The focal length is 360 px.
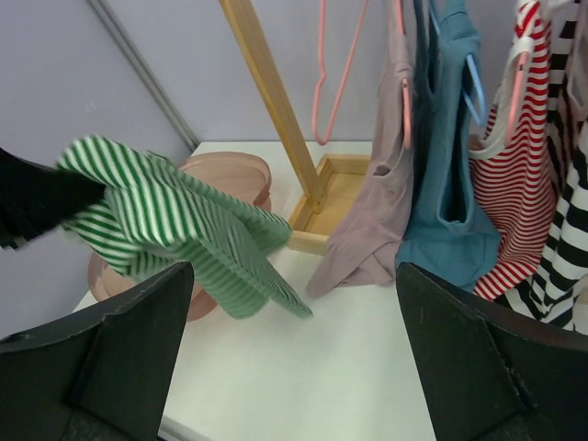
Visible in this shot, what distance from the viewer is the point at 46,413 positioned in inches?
2.53

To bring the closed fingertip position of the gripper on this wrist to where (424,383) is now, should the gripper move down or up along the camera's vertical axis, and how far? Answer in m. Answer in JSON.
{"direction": "down", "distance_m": 0.034}

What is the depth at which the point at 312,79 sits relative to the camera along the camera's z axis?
31.63 inches

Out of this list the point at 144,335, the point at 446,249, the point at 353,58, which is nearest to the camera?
the point at 144,335

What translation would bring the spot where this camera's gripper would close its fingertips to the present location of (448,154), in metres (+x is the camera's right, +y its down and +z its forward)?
(0.153, -0.089, 0.210)

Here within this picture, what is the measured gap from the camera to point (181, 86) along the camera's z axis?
3.220 feet

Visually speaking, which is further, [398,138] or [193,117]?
[193,117]

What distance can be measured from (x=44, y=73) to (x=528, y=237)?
0.958m

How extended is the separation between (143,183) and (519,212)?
0.402 meters

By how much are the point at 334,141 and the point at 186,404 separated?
680mm

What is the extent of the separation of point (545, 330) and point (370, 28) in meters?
0.707

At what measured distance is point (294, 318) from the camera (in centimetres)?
64.4

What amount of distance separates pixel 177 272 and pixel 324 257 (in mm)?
523

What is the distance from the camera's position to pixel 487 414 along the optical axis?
8.0cm

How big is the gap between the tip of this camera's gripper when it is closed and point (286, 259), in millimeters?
589

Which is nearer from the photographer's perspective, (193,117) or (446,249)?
(446,249)

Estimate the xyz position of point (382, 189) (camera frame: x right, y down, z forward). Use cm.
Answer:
(15.2, -6.2, 64.4)

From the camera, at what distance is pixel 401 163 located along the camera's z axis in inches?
17.34

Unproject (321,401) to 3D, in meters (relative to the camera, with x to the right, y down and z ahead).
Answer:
(0.035, 0.267, 0.541)

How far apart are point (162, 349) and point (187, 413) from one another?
56.9 centimetres

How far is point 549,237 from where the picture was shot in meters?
0.385

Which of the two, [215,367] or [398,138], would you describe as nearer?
[398,138]

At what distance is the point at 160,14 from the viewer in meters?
0.814

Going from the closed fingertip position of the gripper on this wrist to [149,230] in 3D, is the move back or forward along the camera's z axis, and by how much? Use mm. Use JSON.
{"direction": "forward", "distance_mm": 159}

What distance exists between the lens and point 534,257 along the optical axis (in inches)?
18.10

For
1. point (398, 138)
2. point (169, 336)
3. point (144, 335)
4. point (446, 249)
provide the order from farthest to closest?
point (446, 249) → point (398, 138) → point (169, 336) → point (144, 335)

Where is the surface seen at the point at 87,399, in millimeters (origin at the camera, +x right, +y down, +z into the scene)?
(-45, 37, 76)
